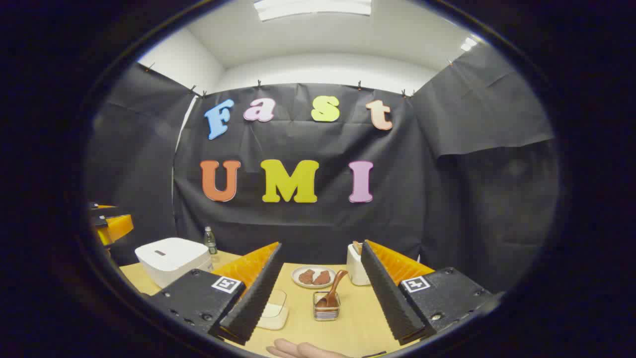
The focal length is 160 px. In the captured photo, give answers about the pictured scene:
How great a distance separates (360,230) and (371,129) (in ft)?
2.570

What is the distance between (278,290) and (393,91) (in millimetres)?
1762

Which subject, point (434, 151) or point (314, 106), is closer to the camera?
point (434, 151)

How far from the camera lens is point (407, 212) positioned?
3.126 ft

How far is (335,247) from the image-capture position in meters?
0.964

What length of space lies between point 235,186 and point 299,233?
54.0cm

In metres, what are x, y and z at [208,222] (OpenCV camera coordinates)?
(-0.772, 0.315, 0.868)

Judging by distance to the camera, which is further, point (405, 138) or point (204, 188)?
point (405, 138)

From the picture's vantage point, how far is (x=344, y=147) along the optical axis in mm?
999

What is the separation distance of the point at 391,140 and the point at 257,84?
127.4 centimetres

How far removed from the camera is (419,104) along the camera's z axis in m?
0.969

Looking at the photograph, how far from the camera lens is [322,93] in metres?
1.043

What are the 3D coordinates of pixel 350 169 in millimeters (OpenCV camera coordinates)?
(195, -95, 1009)

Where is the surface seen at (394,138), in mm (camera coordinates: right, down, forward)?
(532, -351, 1012)

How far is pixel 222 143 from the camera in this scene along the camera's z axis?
92.3 centimetres

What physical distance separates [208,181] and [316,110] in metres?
0.936

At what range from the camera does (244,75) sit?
1222mm

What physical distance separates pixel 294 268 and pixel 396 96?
5.291 ft

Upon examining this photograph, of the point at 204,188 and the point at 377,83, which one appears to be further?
the point at 377,83

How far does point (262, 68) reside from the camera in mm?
1241

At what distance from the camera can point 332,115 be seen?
102.1cm
